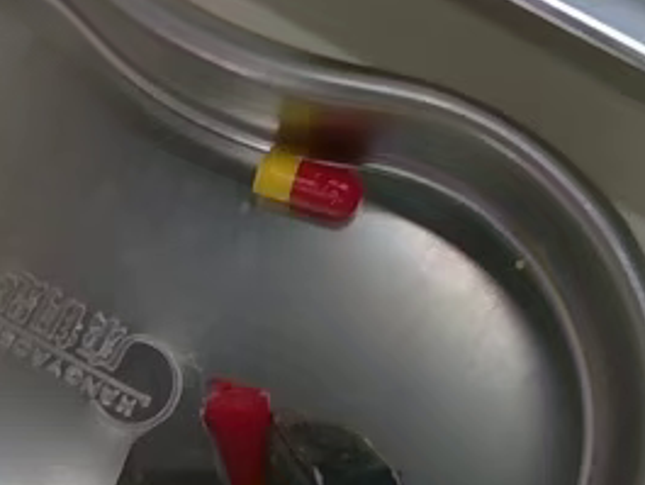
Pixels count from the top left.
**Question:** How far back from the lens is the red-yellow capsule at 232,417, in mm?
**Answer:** Roughly 124 millimetres.

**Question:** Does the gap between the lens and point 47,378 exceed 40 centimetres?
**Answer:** No

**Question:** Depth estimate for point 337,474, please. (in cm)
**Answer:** Roughly 7.8 centimetres.

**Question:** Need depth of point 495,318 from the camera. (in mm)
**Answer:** Estimated at 150 millimetres.

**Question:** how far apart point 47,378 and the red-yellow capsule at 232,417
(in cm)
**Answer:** They're about 4.3 centimetres apart.

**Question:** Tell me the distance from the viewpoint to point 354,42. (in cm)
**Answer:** Around 16.8 centimetres.

